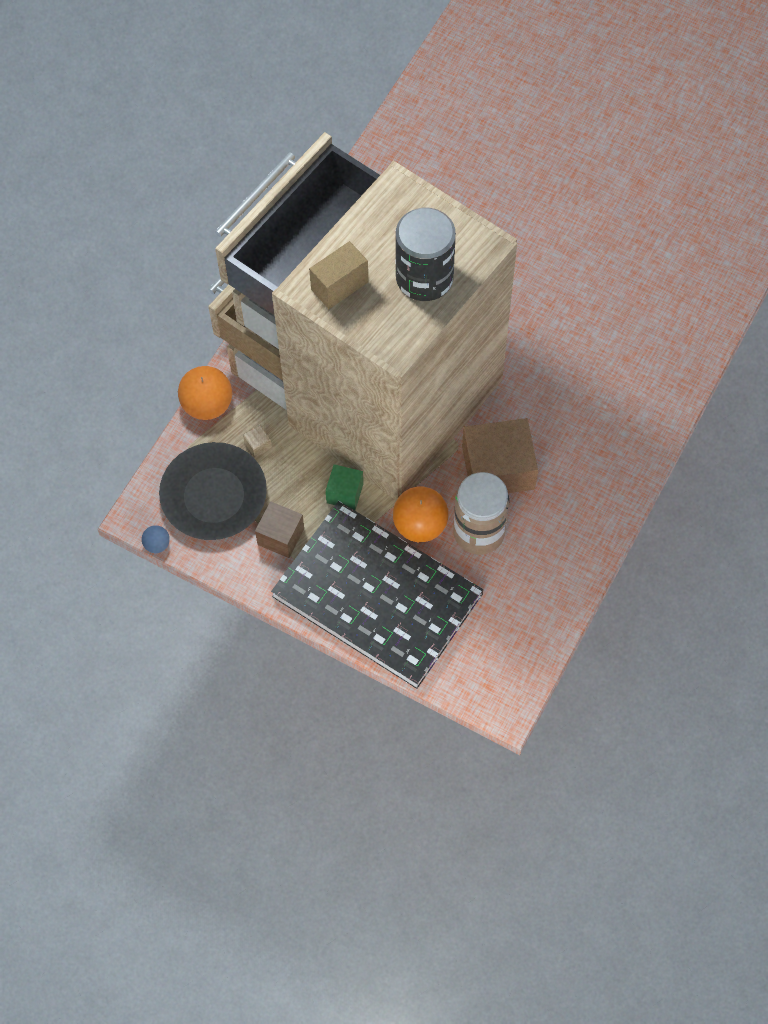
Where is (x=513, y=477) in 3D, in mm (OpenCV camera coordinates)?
(184, -49, 2535)

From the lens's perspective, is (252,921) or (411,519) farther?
(252,921)

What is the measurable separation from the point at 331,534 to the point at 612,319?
555mm

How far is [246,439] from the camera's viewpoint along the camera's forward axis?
2.59m

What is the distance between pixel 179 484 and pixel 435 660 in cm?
45.4

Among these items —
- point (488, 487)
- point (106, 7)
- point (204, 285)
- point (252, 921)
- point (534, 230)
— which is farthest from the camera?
point (106, 7)

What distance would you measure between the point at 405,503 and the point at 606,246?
563 mm

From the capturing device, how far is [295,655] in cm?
318.9

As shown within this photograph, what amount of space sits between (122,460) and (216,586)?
34.68 inches

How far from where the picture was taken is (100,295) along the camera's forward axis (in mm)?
3494

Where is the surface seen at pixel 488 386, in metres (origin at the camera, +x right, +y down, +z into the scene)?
(0.153, -0.184, 2.611)

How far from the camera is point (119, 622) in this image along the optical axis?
3217 millimetres

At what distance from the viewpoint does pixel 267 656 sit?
3189 mm

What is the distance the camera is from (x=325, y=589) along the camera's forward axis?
98.48 inches

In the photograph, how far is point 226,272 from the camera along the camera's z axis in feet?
7.77

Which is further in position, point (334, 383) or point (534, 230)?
point (534, 230)

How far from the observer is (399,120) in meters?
2.85
